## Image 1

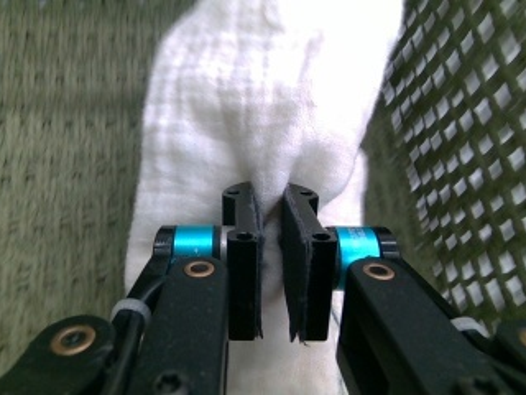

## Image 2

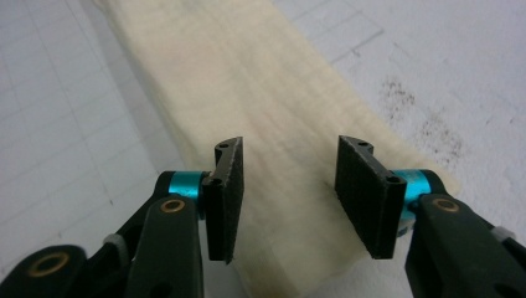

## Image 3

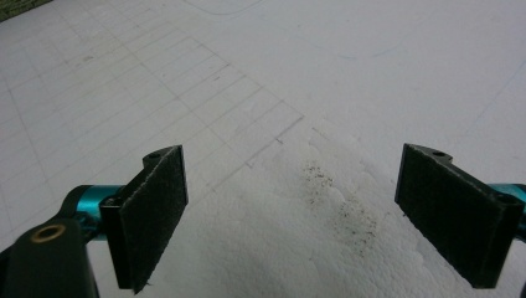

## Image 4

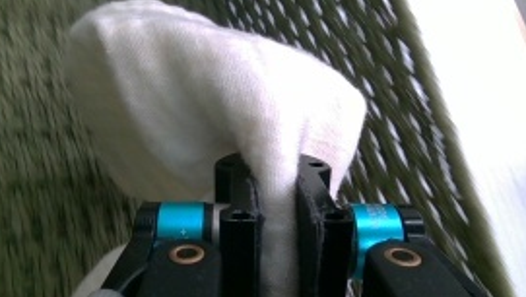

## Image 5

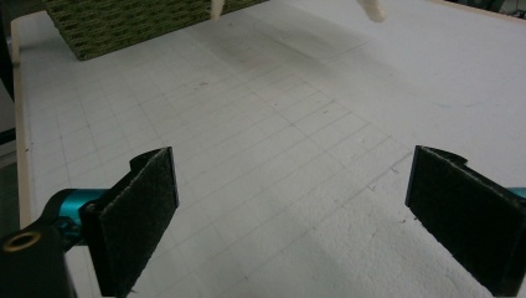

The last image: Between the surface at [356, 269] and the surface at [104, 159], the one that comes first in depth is the surface at [356, 269].
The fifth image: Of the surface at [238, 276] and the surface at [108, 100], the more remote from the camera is the surface at [108, 100].
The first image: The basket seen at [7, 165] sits 0.15m from the camera.
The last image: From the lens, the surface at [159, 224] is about 0.09m away.
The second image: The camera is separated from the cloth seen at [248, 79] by 0.14m.
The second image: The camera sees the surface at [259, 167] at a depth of 0.12m.
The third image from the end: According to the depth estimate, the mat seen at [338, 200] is 0.14m from the camera.
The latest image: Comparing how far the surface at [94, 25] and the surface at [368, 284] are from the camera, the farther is the surface at [94, 25].
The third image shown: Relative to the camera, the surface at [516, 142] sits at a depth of 0.14m.
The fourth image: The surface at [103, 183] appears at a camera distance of 0.20m.
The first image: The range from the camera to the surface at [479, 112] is 0.16m.
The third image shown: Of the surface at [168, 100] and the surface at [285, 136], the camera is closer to the surface at [285, 136].
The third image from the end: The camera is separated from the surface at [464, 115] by 0.16m.
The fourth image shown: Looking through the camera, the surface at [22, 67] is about 0.19m away.
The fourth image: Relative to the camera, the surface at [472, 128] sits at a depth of 0.46m.
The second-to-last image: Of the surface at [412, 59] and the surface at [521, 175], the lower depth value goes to the surface at [412, 59].
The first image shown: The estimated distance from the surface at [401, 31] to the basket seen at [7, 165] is 0.21m.
